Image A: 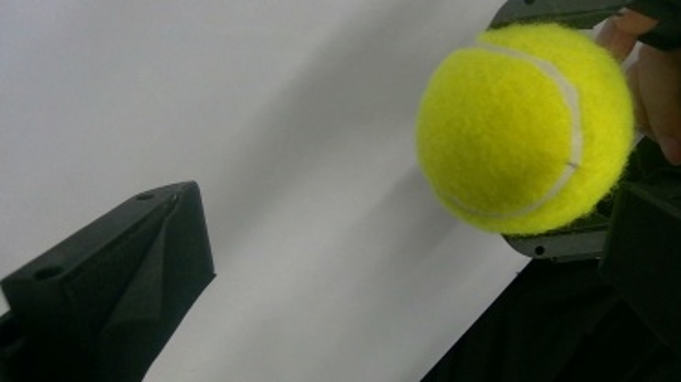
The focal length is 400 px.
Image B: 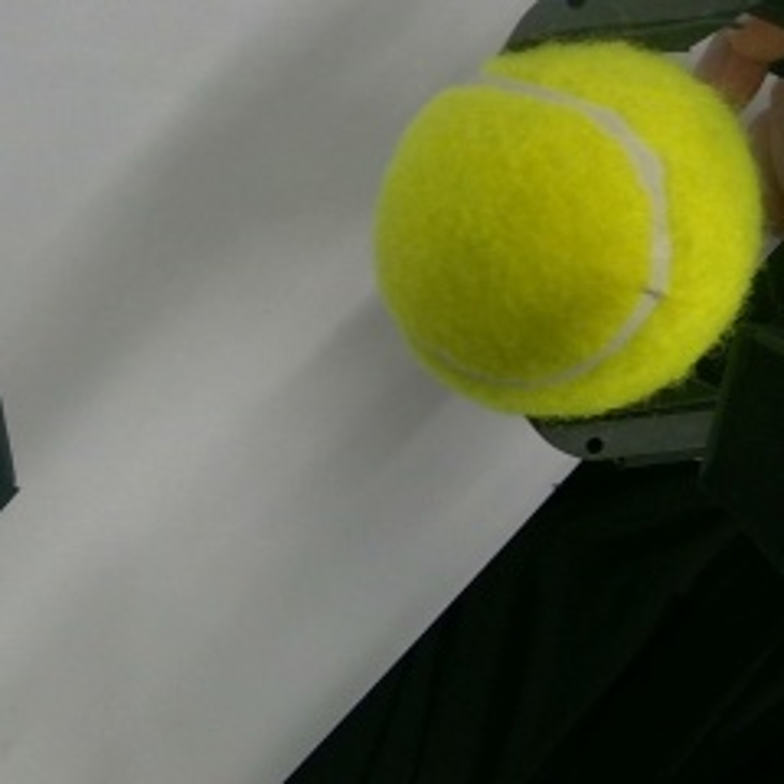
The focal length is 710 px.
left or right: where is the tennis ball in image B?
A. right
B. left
A. right

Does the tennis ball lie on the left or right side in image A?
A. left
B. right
B. right

